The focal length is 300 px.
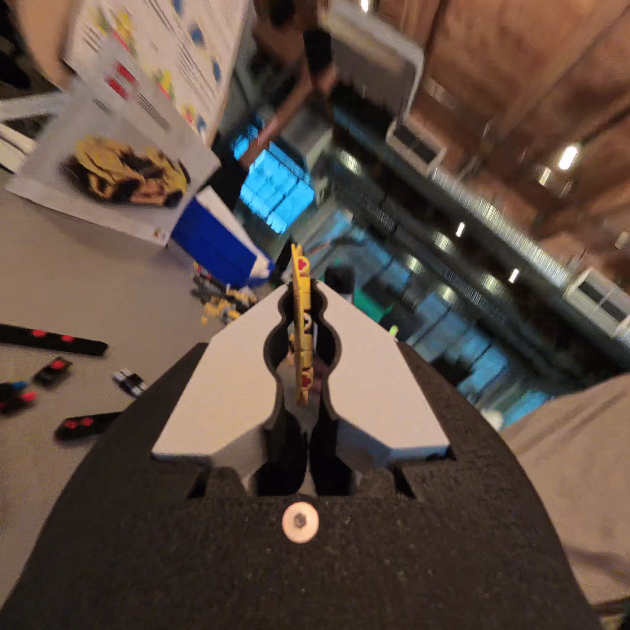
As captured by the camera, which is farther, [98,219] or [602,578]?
[98,219]

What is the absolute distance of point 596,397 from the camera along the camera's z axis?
0.36 meters

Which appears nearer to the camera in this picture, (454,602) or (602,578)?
(454,602)

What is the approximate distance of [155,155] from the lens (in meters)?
0.42

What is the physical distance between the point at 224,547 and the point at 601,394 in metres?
0.46

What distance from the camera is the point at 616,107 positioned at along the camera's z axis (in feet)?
8.07

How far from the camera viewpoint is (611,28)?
2109 mm

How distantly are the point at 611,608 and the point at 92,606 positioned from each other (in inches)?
13.13

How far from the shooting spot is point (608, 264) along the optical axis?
12.385ft

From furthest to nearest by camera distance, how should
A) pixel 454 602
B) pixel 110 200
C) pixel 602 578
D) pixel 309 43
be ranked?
1. pixel 309 43
2. pixel 110 200
3. pixel 602 578
4. pixel 454 602

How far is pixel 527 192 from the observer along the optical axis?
12.443 feet

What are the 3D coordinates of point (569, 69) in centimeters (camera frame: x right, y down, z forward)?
(203.8, -197.7, 247.5)

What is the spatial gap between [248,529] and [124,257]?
427 millimetres

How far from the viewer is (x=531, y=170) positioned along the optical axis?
3486mm

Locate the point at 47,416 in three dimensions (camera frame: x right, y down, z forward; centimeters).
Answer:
(-14.3, 5.4, 15.6)

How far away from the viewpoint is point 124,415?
0.232ft

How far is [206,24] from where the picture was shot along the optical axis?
1.556ft

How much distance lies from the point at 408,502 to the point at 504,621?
0.02 meters

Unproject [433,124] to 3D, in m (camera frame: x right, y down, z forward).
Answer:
(1.536, -2.491, 3.969)

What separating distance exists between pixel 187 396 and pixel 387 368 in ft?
0.18

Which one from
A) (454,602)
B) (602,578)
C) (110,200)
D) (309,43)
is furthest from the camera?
(309,43)

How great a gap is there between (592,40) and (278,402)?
3245 millimetres
